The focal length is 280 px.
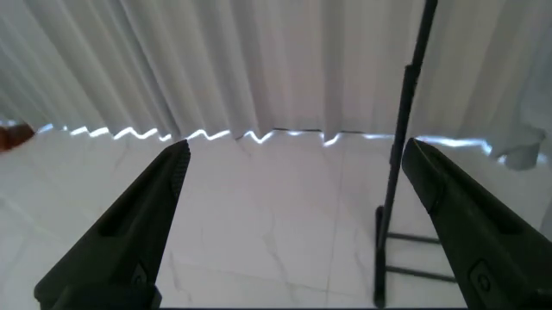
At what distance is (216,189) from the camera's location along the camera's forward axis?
4.551 ft

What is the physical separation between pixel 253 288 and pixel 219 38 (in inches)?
42.64

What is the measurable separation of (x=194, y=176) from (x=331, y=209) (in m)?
0.731

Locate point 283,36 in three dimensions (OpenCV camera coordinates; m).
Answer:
(0.040, -0.545, 1.257)

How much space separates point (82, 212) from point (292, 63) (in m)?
1.276

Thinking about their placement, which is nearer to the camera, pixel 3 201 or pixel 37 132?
pixel 3 201

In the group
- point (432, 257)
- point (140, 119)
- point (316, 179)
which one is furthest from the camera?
point (140, 119)

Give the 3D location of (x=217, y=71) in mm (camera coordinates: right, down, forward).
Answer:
(-277, -419, 1361)

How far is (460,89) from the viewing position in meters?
1.244

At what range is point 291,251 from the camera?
109.4 centimetres

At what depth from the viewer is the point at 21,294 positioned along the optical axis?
1.073 m

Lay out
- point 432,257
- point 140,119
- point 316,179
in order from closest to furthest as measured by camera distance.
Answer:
point 432,257 < point 316,179 < point 140,119

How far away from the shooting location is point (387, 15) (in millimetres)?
1118

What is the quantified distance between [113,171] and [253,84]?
94.3cm

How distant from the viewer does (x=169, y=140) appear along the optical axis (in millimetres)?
1694

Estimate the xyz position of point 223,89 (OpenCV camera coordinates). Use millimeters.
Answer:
(-259, -347, 1428)

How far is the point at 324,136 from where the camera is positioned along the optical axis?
1.501 m

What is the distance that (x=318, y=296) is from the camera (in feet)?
3.126

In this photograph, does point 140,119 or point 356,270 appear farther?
point 140,119

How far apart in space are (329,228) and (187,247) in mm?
594

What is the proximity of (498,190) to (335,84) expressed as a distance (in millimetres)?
852

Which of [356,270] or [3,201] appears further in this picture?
[3,201]

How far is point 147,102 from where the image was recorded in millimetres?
1545
